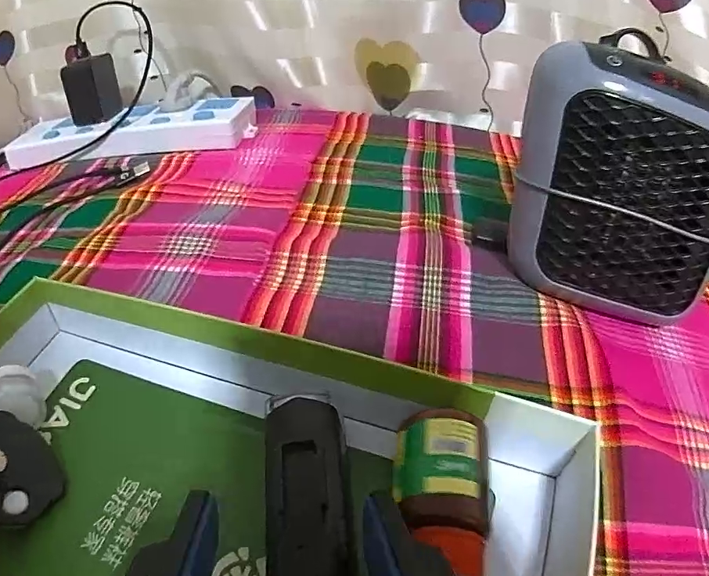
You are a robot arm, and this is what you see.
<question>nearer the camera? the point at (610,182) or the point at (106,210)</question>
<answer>point at (610,182)</answer>
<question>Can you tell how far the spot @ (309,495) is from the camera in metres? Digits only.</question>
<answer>0.131</answer>
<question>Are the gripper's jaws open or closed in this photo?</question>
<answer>Open</answer>
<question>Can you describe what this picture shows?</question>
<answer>A gripper reaches into an open green and white box holding a brown bottle and a few dark items, with a grey portable heater and a white power strip behind it on a bright plaid cloth.</answer>
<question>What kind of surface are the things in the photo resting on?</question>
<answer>A colourful plaid cloth</answer>
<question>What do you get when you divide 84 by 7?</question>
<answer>84 divided by 7 is 12.</answer>
